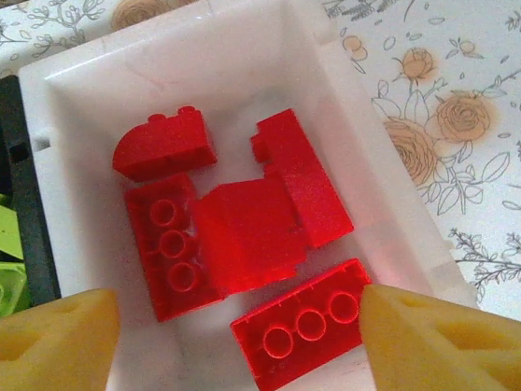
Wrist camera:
jaw tips to the red bricks forward along the tool axis (centimetres) ... 6
